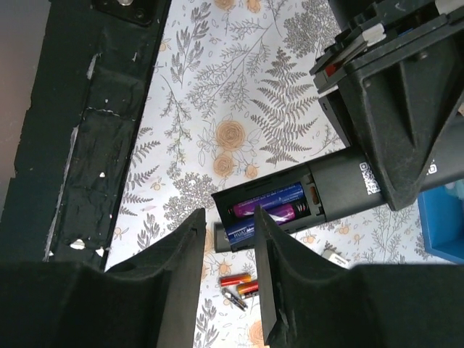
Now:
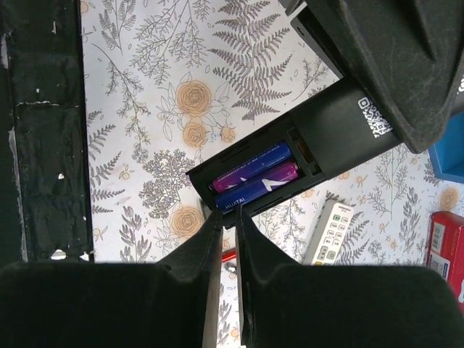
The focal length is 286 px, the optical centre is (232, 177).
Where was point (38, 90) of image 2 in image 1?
[106, 100]
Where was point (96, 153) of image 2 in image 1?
[137, 162]
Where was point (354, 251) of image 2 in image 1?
hidden
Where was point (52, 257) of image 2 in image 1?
[72, 245]
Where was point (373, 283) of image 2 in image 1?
on the gripper
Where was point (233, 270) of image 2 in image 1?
[229, 296]
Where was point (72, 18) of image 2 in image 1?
[150, 53]
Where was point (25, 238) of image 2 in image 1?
[55, 222]
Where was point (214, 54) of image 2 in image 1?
[255, 104]
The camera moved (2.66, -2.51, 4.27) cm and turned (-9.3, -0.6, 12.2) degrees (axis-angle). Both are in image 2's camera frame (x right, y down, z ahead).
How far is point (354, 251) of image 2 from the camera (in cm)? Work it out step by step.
Match in image 1: hidden, so can't triangulate
Depth ≈ 42.1 cm
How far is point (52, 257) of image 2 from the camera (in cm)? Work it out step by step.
Match in image 1: (72, 245)
Lens distortion: small
Corrected for the turn = (72, 245) rotated by (9.3, 0.6, -12.2) degrees = (94, 228)
Shift in x = 94 - 52 = 42 px
Pixels from centre = 94 - 232 = -138 px
Depth = (focal length · move right - pixels from centre · move ahead) / shift = (286 · 2.66 - (-138) · 4.27) / 42 = (760.76 - (-589.26)) / 42 = 1350.02 / 42 = 32.1 cm
